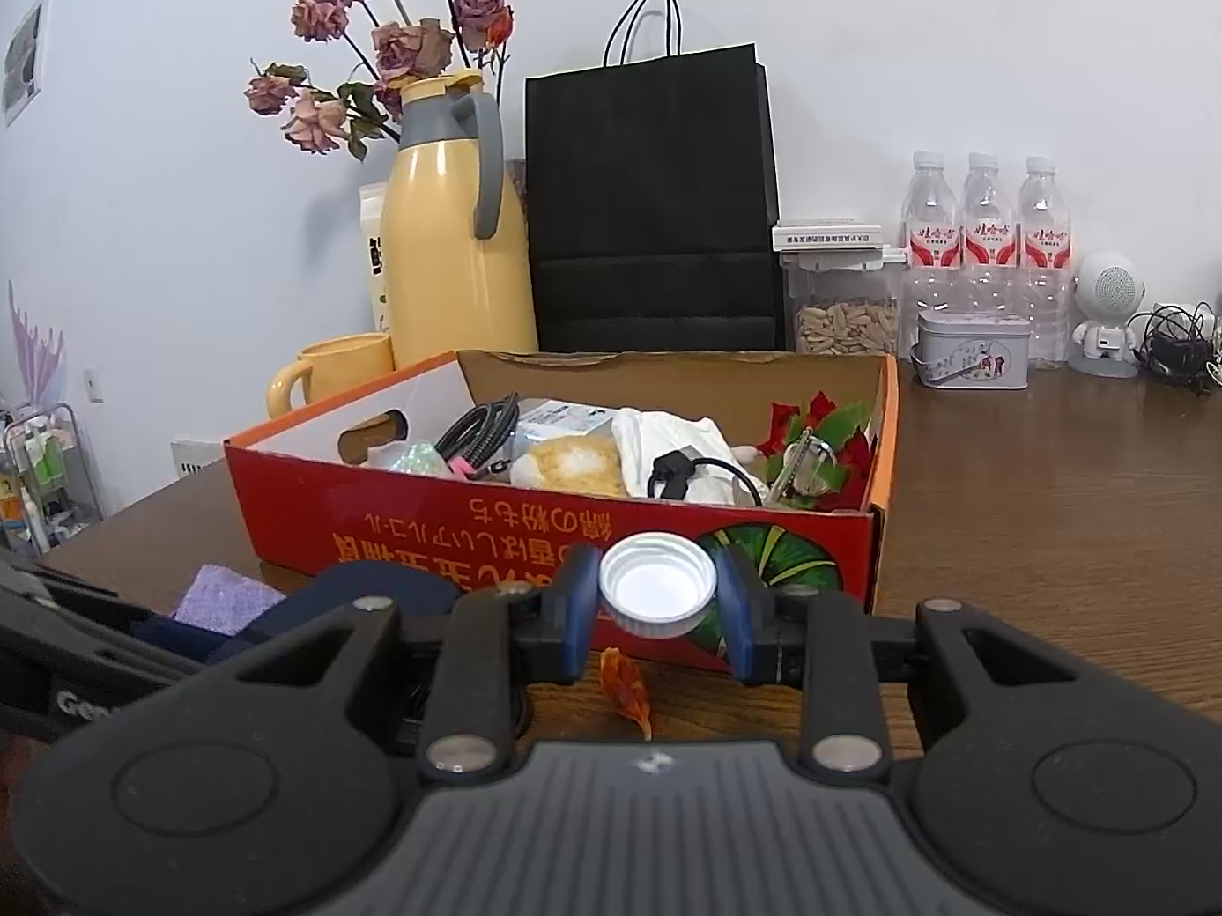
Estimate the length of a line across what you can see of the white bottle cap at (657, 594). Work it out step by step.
Actual size ≈ 2.1 cm
Edge pixels: (657, 532), (657, 638)
Size in the image = 638 - 532 = 106 px
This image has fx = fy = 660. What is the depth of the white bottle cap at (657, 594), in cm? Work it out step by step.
Depth = focal length × actual size / size in the image = 660 × 2.1 / 106 = 13.1 cm
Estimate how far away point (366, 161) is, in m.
0.815
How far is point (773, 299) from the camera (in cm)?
61.1
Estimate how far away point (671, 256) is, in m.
0.629
